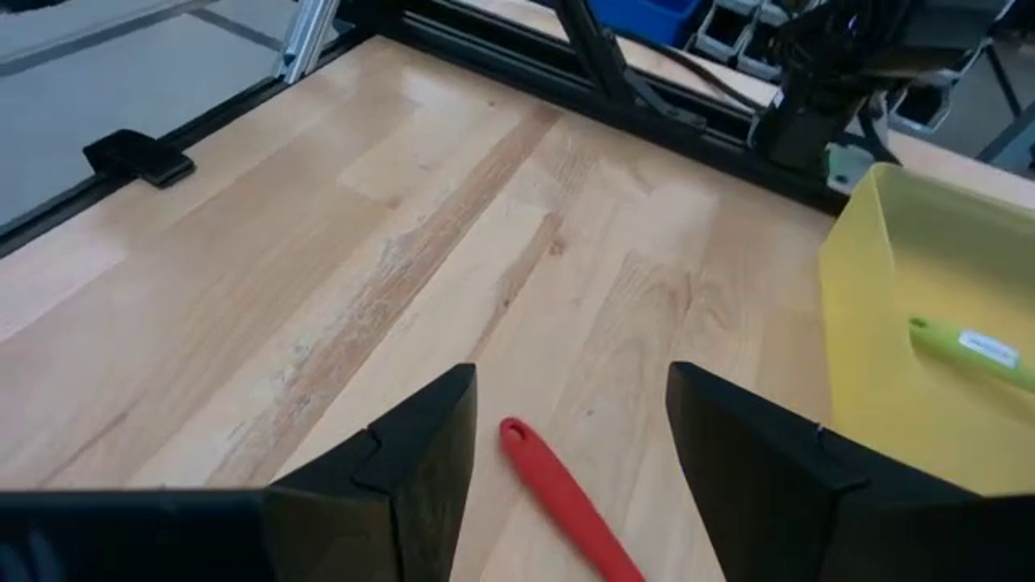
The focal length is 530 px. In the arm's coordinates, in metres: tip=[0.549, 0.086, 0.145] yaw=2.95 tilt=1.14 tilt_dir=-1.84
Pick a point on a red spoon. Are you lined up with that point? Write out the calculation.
Red spoon: pixel (558, 501)
Going straight down, the gripper lands at: (491, 581)
Error right in the image ~ 0.027 m
Error up in the image ~ 0.030 m
Image right, in the arm's axes = (cos(yaw), sin(yaw)) = (cos(2.95), sin(2.95)) = (-0.982, 0.190)
Image up, in the arm's axes = (-sin(yaw), cos(yaw)) = (-0.190, -0.982)
Move = error right * image right + error up * image up = 0.027 * (-0.982, 0.190) + 0.030 * (-0.190, -0.982) = (-0.032, -0.024) m
Goal = tip + move = (0.549, 0.086) + (-0.032, -0.024) = (0.517, 0.062) m
Distance to move = sqrt((-0.032)**2 + (-0.024)**2) = 0.040 m
Lined up (within 0.02 m)? 0.040 >= 0.02, so no
